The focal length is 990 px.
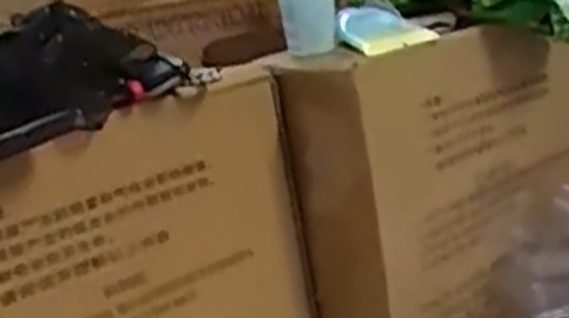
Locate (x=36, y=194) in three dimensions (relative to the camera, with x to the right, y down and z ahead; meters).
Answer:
(-0.140, 0.020, 0.569)

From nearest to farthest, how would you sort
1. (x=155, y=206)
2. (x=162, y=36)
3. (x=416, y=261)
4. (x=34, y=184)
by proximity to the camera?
(x=34, y=184), (x=155, y=206), (x=416, y=261), (x=162, y=36)

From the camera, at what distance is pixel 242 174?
2.168 ft

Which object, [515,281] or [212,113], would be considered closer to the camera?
[212,113]

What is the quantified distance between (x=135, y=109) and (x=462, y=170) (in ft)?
0.812

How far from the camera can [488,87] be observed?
0.728 metres

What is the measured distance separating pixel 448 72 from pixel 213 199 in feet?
0.621

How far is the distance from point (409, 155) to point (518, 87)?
138 millimetres

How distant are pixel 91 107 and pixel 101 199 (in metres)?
0.056

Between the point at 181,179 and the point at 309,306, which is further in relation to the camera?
the point at 309,306

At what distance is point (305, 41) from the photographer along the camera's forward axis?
71.2 cm

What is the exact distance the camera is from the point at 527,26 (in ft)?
2.391

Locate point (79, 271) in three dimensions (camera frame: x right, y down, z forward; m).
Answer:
(-0.121, 0.066, 0.596)

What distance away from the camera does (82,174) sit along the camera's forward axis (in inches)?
22.91

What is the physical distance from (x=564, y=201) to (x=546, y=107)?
9.7 centimetres

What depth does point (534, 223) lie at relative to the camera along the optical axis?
2.568 ft

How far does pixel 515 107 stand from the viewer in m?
0.757

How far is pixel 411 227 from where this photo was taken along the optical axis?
0.683 m

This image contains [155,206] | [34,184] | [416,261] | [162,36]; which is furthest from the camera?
[162,36]

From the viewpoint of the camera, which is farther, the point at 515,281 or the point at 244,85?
the point at 515,281

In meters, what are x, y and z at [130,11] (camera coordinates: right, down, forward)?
(-0.129, -0.124, 0.834)

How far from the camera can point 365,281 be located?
69.1 centimetres

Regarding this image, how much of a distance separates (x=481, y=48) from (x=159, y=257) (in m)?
0.278
